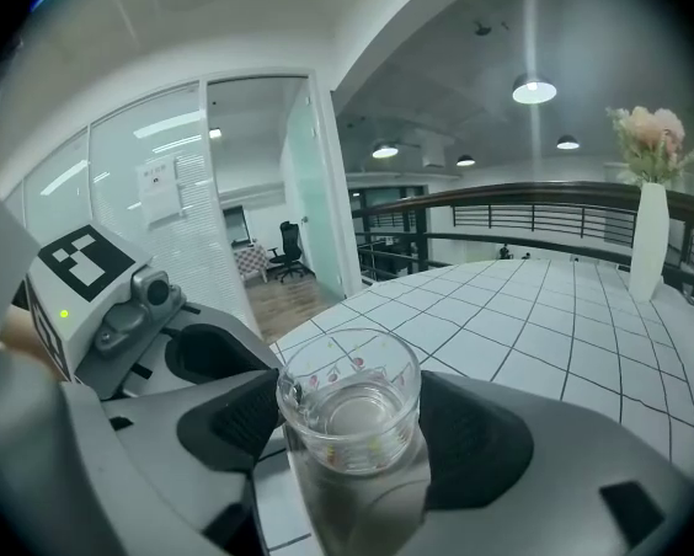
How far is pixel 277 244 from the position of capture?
4.055 metres

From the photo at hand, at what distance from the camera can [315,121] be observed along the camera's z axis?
1.305 metres

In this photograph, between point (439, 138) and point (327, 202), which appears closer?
point (327, 202)

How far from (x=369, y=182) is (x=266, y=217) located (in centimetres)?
258.8

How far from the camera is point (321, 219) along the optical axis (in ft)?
5.822

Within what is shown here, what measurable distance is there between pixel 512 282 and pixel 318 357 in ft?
1.254

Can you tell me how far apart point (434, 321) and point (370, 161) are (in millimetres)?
4531

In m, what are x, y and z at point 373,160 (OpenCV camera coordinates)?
(0.598, -2.678, 3.833)

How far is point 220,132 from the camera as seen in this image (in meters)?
2.533

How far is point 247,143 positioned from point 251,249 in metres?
2.197

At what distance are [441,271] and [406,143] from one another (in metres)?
4.285

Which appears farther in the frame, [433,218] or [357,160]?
[433,218]

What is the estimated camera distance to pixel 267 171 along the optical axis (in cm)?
339.8

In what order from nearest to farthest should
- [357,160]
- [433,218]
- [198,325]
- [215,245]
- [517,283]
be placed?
[198,325] < [517,283] < [215,245] < [357,160] < [433,218]

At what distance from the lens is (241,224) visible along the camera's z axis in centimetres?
383.2

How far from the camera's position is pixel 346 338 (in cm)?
11.0

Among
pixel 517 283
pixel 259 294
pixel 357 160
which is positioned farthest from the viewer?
pixel 357 160

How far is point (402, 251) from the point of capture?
4526mm

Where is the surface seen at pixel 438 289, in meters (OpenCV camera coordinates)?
(0.170, 0.021, 0.324)

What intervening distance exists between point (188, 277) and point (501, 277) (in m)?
1.743

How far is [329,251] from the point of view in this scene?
5.997 feet

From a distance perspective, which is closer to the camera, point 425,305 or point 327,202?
point 425,305

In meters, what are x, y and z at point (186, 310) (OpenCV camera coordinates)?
(-0.130, 0.025, 0.122)
